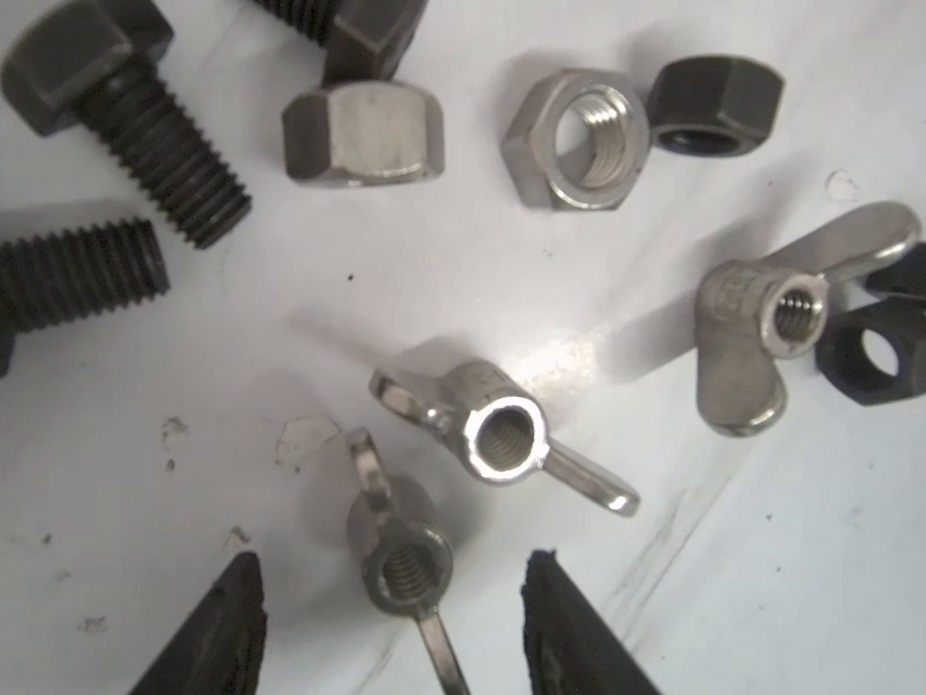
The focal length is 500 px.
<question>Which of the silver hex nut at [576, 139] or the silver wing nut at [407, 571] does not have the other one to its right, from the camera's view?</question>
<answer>the silver hex nut</answer>
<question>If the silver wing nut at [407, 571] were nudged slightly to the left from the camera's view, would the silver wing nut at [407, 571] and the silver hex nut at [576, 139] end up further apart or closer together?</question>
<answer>further apart</answer>
